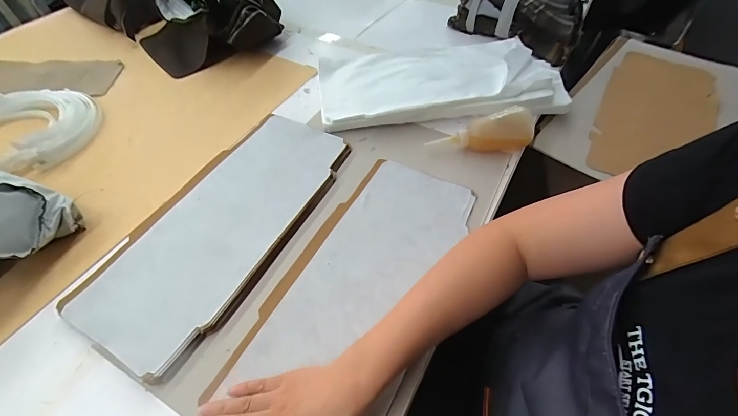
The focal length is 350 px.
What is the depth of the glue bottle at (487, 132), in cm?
59.1
